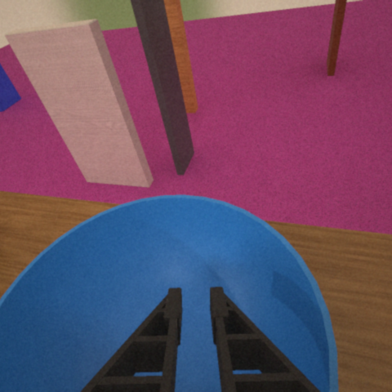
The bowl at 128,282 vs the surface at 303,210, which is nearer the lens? the bowl at 128,282
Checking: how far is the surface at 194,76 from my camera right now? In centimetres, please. 248.1 centimetres
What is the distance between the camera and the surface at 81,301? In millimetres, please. 197 millimetres
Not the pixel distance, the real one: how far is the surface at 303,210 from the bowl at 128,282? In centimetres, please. 113.0 centimetres
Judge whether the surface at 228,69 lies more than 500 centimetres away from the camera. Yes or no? no
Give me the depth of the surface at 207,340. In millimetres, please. 187 millimetres
